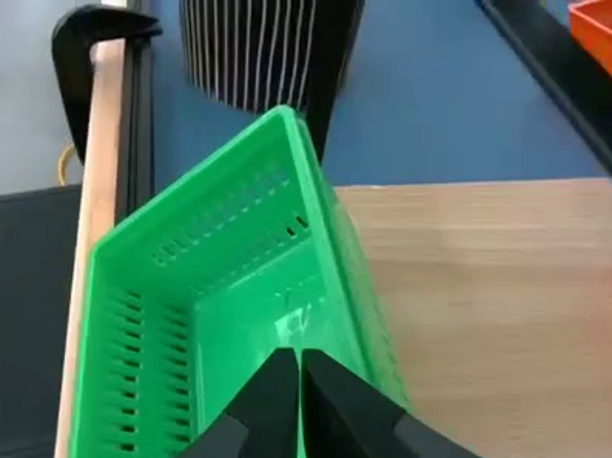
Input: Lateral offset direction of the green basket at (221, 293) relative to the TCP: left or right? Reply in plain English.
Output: left
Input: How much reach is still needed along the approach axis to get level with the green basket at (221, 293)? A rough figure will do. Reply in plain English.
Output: 10 cm ahead.
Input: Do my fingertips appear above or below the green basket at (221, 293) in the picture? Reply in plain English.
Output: The fingertips appear below the green basket at (221, 293) in the picture.
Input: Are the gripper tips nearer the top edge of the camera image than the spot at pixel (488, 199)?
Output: No.
